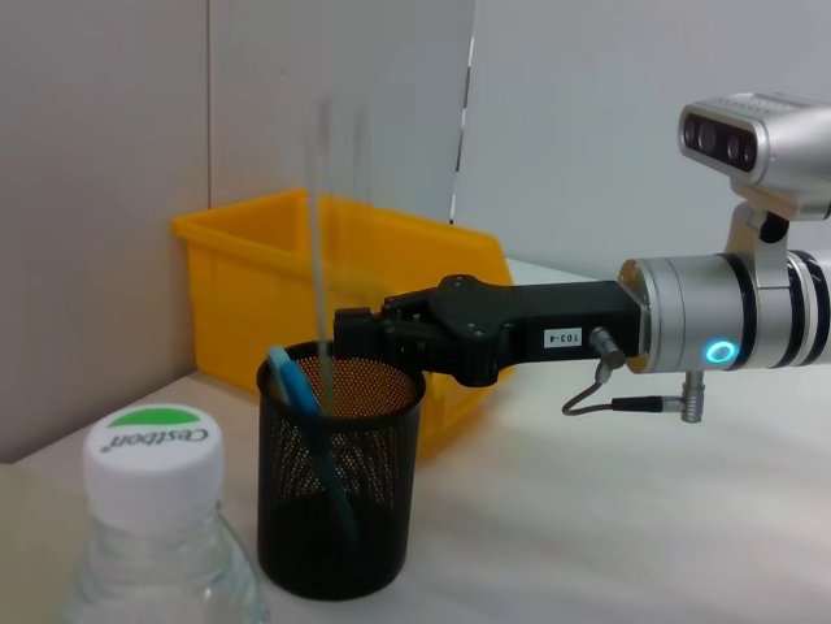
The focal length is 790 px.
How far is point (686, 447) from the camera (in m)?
0.558
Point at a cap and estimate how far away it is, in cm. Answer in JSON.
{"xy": [153, 458], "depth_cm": 18.5}
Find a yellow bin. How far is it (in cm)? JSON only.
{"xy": [249, 259], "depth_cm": 51.8}
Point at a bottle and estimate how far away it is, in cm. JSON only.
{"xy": [165, 562], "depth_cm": 19.5}
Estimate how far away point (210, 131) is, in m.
0.558
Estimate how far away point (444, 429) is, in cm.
55.2
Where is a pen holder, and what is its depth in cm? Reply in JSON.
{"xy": [307, 553], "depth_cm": 38.4}
